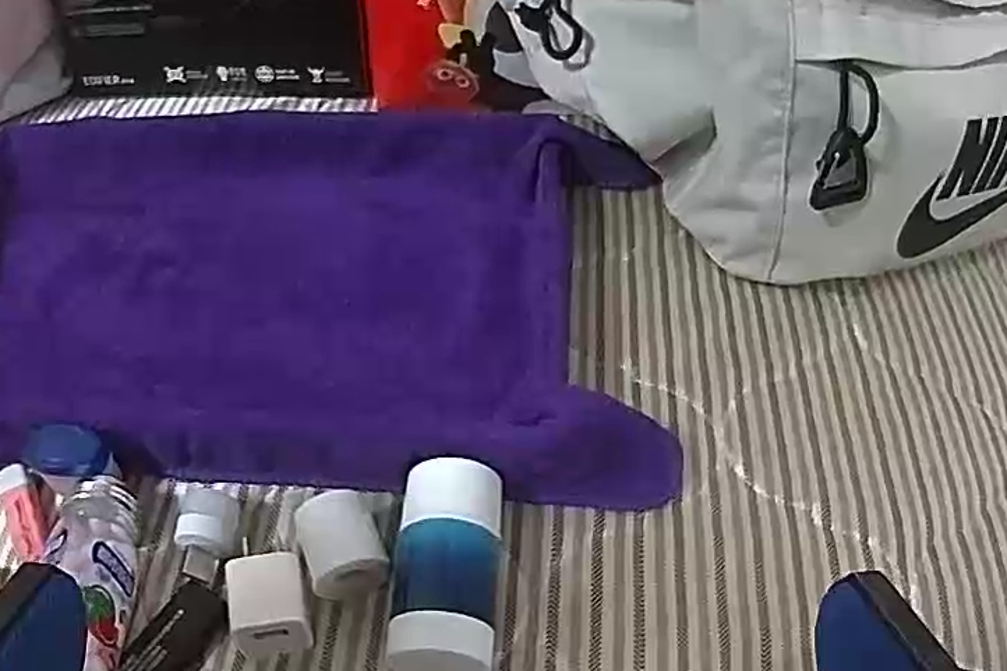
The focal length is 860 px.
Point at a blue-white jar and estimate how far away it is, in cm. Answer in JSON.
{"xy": [447, 564], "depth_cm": 28.3}
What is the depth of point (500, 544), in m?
0.295
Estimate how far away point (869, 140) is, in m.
0.328
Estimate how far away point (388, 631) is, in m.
0.272
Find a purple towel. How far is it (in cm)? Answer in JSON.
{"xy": [239, 285], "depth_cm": 41.4}
